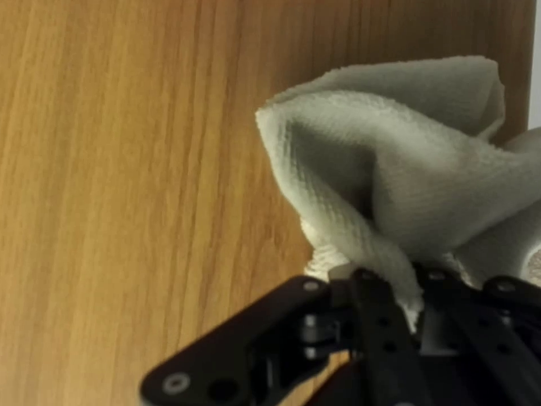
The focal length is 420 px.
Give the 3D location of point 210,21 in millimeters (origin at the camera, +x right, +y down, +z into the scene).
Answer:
(-25, -76, 177)

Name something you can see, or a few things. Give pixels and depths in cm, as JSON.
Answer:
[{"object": "wood-grain cupboard panel", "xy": [104, 169], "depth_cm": 18.2}, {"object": "white cloth", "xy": [427, 191], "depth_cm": 12.8}]

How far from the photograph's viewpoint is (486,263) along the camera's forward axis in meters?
0.136

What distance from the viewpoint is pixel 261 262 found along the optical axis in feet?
0.595

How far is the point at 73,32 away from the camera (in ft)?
0.591

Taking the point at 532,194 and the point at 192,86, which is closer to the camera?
the point at 532,194

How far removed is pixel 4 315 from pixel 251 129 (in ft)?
0.432

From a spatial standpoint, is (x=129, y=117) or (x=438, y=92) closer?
(x=438, y=92)

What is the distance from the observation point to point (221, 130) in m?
0.180

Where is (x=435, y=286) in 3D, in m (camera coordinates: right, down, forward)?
(0.048, 0.025, 0.119)

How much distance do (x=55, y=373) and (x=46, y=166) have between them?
3.50 inches

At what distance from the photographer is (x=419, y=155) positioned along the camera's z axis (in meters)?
0.127

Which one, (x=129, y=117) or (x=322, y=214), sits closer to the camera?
(x=322, y=214)

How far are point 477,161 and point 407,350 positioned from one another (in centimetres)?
6.6

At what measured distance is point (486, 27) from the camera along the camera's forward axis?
0.177 m

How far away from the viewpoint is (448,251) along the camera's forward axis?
0.138 metres

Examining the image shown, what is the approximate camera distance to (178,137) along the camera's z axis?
180mm

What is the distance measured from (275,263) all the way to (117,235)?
2.70 inches
